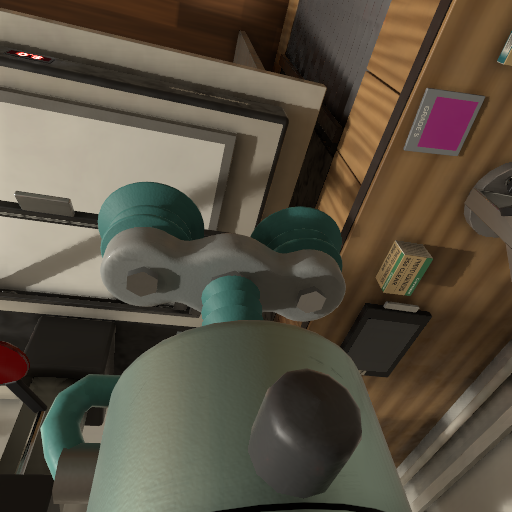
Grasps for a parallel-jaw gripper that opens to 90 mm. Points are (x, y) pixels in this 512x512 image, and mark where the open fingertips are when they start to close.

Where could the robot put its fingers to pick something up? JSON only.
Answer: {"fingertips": [[375, 285], [398, 238]]}

